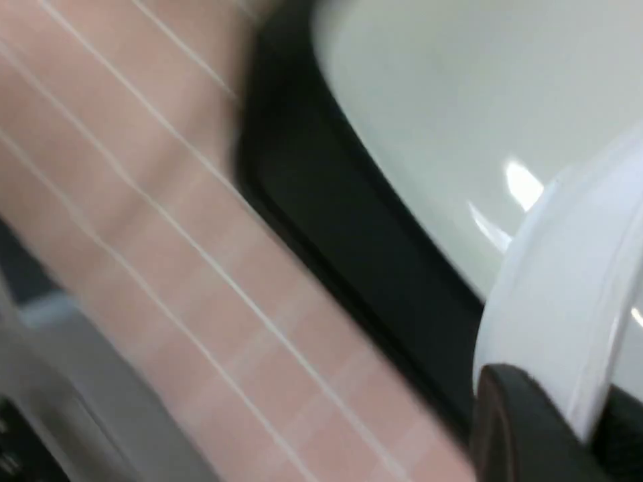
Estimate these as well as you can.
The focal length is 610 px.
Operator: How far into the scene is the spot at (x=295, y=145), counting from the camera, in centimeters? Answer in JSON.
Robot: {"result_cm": 35.4}
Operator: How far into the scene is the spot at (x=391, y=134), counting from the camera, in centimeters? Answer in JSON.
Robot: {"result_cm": 34.5}
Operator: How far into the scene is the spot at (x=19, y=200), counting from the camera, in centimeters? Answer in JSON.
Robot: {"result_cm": 37.8}
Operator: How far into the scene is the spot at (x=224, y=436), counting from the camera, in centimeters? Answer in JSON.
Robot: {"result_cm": 35.8}
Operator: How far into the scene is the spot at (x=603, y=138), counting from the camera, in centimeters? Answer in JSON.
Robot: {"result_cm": 33.1}
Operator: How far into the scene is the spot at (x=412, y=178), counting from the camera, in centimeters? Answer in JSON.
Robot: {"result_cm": 34.5}
